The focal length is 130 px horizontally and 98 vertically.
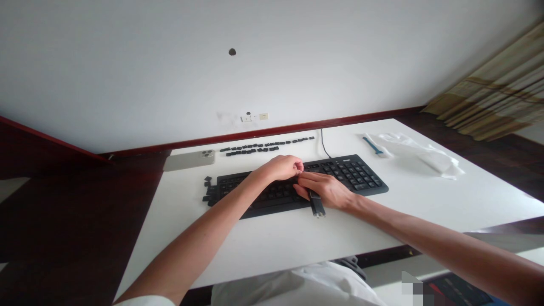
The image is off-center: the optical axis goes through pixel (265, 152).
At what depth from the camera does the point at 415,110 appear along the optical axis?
5.237 ft

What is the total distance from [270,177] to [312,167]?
171 mm

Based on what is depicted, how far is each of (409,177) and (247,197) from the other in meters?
0.45

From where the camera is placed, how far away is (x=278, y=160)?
0.996 ft

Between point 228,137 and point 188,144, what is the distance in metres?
0.45

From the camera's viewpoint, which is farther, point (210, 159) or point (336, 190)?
point (210, 159)

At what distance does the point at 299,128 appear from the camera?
1452 millimetres

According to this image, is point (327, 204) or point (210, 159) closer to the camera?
point (327, 204)

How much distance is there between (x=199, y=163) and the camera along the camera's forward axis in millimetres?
437

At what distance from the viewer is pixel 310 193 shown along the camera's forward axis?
0.28 meters

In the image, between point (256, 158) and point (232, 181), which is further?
point (256, 158)

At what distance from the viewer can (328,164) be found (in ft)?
1.25

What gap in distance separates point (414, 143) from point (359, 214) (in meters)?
0.39

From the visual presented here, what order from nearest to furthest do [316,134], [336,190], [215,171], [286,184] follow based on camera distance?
1. [336,190]
2. [286,184]
3. [215,171]
4. [316,134]

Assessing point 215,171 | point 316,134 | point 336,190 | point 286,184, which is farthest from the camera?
point 316,134

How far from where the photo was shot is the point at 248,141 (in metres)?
0.48

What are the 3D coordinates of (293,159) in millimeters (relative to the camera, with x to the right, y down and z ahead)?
(69, 24, 319)

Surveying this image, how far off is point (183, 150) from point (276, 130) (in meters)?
1.08

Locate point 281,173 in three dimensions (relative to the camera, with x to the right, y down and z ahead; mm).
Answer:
(36, 59, 274)

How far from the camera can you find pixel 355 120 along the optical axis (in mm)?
1548

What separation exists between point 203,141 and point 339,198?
1435 mm

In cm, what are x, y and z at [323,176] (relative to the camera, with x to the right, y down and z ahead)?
(12.7, 6.9, 28.6)

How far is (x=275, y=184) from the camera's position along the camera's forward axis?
0.34 m
